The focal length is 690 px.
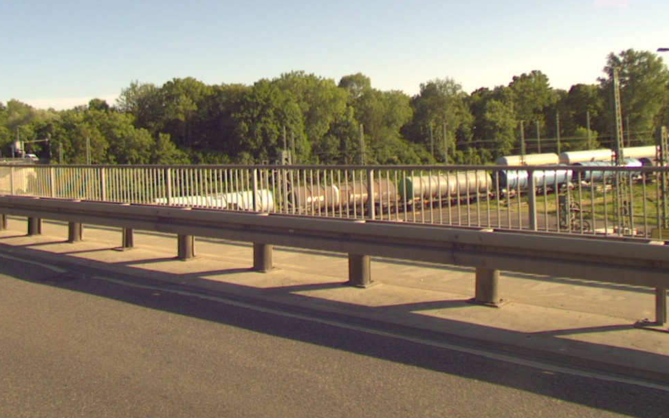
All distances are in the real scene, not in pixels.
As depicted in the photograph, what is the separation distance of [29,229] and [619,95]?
56.4 m

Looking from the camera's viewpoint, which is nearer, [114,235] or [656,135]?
[114,235]

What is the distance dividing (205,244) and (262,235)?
2.53 metres

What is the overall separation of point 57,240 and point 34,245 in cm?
40

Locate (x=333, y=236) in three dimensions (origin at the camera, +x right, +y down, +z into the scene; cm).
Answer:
(-2, 25, 673)

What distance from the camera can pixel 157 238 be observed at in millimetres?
10153

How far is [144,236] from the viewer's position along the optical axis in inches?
412

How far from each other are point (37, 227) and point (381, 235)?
23.0 feet

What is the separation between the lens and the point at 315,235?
269 inches

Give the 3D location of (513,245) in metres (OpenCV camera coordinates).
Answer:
(1.43, 0.27, 5.75)

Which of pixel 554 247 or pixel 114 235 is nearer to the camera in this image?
pixel 554 247

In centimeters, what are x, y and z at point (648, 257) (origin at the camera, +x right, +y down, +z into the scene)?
(222, 32, 519)

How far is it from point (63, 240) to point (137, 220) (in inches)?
86.3

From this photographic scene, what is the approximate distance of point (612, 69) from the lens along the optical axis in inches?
2324

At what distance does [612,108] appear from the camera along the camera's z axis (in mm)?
59636

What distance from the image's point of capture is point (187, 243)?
9640 mm

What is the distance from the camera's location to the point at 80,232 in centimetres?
1012

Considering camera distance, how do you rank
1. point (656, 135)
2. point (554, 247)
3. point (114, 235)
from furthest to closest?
point (656, 135)
point (114, 235)
point (554, 247)

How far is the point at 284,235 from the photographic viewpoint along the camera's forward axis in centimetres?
703

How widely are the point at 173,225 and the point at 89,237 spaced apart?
9.98 ft

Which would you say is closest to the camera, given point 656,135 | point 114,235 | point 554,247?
point 554,247

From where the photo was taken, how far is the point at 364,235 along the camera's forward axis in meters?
6.64
